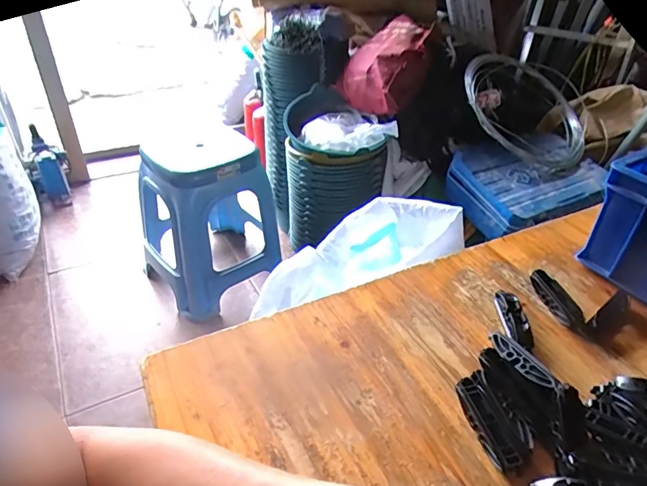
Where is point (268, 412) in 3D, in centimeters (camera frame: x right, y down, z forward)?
(-4.5, 13.7, 37.3)

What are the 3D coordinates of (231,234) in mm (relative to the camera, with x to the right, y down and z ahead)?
(-400, -36, 2001)

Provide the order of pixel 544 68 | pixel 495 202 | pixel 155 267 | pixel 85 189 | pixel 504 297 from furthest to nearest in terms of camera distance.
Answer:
pixel 85 189
pixel 544 68
pixel 155 267
pixel 495 202
pixel 504 297

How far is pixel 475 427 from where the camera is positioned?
36.4cm

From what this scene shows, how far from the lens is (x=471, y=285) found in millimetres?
508

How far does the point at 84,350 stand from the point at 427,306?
1295 mm

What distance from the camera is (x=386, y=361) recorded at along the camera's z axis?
0.420 m

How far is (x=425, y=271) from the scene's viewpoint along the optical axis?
0.523 m

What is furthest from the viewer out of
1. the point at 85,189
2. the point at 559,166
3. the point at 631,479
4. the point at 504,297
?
the point at 85,189

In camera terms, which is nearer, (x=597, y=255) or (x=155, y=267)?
(x=597, y=255)

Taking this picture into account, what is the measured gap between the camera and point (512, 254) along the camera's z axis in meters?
0.552

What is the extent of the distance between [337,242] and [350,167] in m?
0.657

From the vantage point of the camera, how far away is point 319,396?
1.275 ft

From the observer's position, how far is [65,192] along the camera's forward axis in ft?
7.167

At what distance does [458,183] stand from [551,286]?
32.93 inches

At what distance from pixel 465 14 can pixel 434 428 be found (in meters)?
1.996

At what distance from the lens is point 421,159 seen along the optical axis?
1445 millimetres

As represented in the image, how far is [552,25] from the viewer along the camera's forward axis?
2.060m

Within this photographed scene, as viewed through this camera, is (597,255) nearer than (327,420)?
No

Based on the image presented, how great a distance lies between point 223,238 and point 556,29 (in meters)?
1.753

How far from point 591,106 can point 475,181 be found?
758mm

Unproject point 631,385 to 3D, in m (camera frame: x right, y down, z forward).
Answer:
(0.261, 0.121, 0.389)

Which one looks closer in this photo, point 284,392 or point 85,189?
point 284,392
